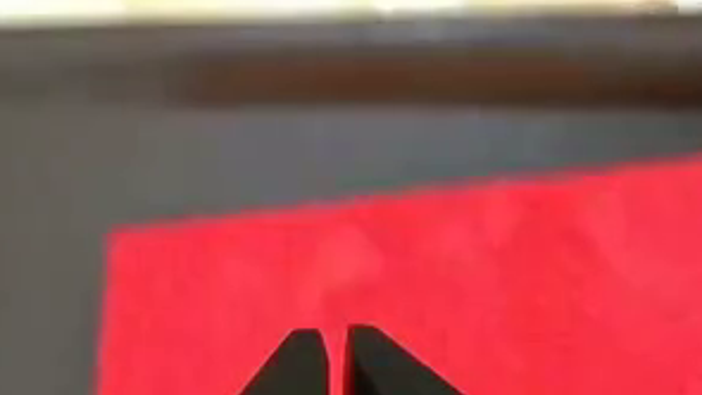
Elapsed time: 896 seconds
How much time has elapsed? The elapsed time is 896 seconds.
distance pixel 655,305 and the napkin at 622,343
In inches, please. 0.5
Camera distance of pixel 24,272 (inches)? 8.8
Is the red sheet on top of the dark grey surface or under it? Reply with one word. On
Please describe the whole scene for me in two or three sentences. A bright red, cloth-like sheet lies on a dark grey surface and fills much of the lower part of the view. Two dark gripper tips point in from the bottom edge. The background is blurry, with a brownish band and a bright strip along the top.
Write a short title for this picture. Gripper Above a Red Sheet
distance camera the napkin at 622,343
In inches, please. 7.8
